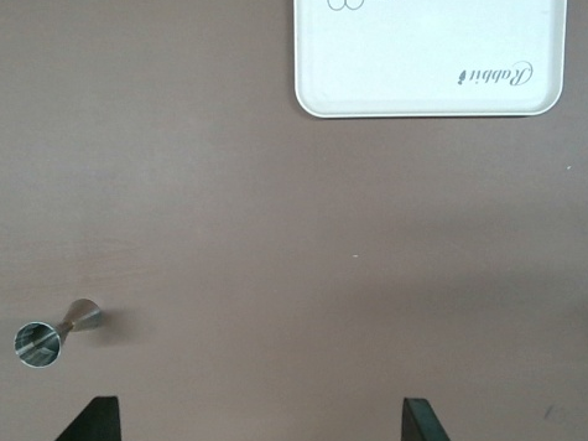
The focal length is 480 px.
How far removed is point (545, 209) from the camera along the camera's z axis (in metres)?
0.580

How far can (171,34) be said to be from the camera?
0.561 meters

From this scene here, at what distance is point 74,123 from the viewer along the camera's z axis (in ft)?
1.863

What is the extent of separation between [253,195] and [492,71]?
0.313 m

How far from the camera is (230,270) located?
0.582 metres

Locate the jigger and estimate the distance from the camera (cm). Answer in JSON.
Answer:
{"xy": [53, 336], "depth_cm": 49.6}

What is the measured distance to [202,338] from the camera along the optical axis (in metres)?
0.588

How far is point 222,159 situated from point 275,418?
1.081ft

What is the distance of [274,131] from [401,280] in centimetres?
23.6

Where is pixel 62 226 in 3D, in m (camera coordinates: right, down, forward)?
(-0.280, 0.007, 0.577)

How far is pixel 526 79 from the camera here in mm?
565

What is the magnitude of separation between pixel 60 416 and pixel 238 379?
0.235 metres

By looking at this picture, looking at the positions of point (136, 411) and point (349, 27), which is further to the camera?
point (136, 411)

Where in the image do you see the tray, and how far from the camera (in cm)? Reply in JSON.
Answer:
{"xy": [431, 68], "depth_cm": 56.3}

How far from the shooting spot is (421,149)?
22.55 inches

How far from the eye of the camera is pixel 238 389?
1.946 ft

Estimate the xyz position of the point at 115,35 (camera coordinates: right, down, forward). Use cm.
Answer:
(-20.6, -21.3, 56.1)
